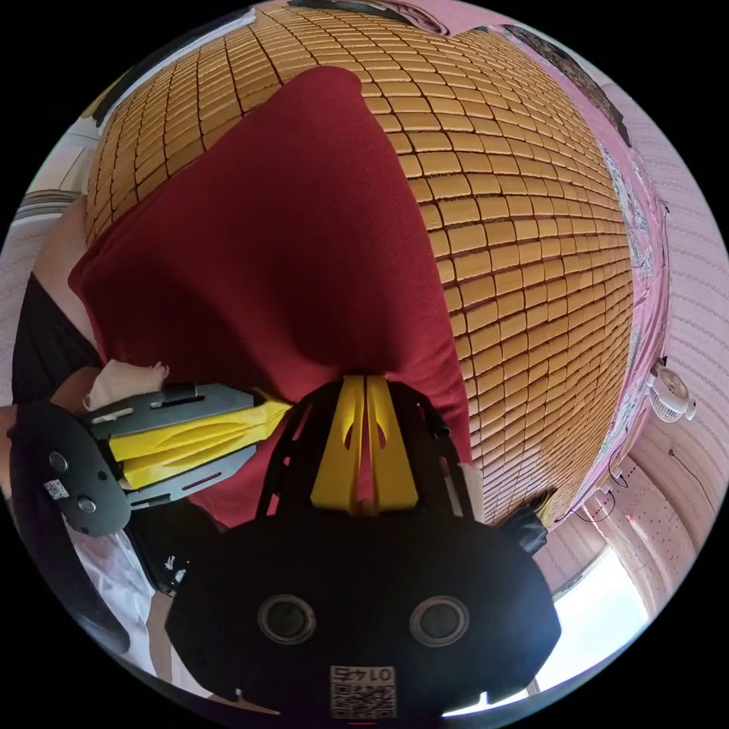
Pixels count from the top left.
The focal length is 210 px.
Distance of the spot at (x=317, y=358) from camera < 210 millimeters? yes
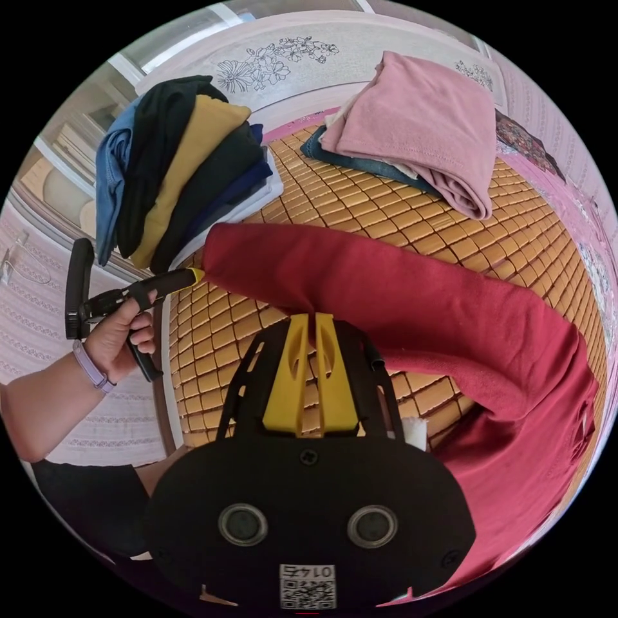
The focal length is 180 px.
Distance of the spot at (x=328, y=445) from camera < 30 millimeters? no
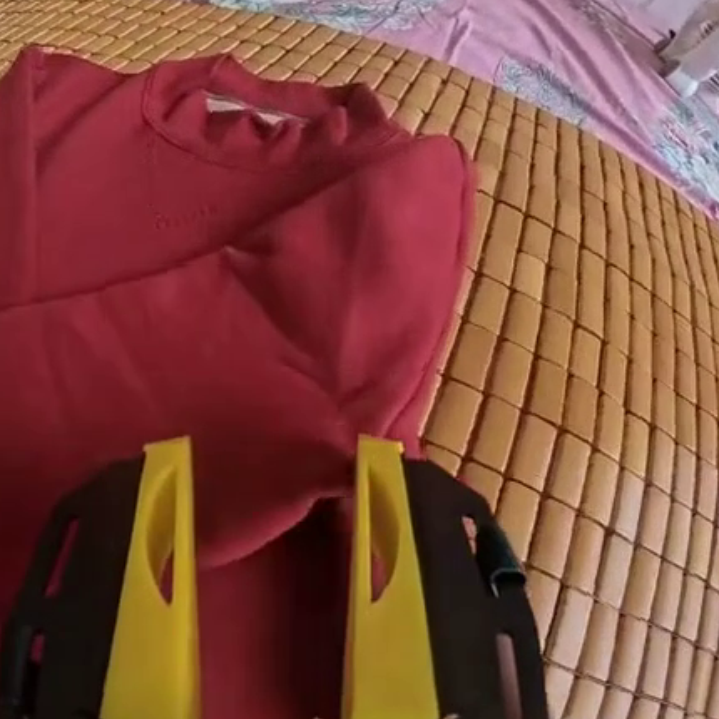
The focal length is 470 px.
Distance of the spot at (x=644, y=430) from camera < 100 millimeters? no
